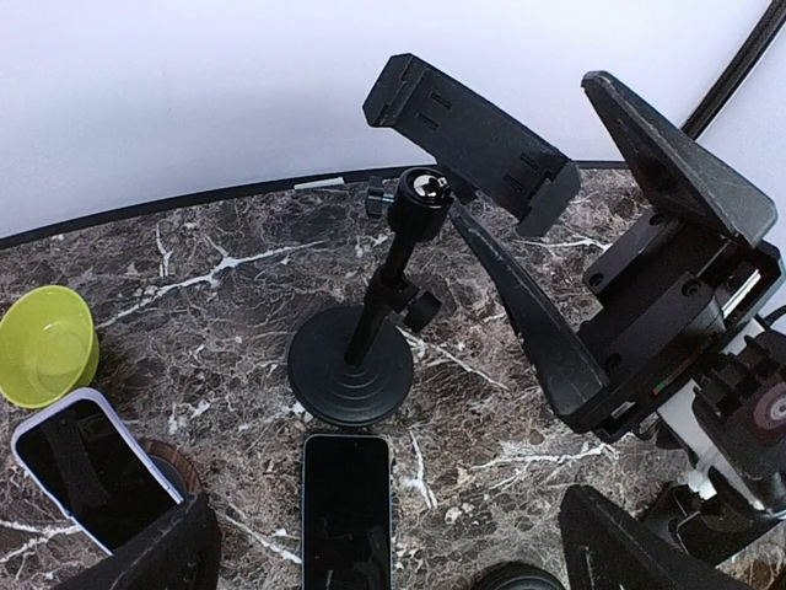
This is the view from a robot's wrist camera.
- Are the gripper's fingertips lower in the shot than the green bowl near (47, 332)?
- Yes.
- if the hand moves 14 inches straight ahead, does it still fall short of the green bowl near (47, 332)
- no
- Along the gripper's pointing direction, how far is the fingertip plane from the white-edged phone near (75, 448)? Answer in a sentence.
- In the pointing direction, the distance still to close between the jaws and the white-edged phone near (75, 448) is 3.1 inches.
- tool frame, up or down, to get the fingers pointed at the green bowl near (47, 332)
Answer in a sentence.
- In gripper coordinates, pointing straight at the green bowl near (47, 332) requires the gripper to move down.
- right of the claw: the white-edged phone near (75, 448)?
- no
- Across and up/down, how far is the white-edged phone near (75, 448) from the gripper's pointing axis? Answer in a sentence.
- The in-plane displacement from the gripper axis to the white-edged phone near (75, 448) amounts to 7.5 inches to the left and 3.0 inches down.
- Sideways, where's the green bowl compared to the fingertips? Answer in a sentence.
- I need to move sideways to line up with the green bowl, and the move is 12.6 inches to the left.
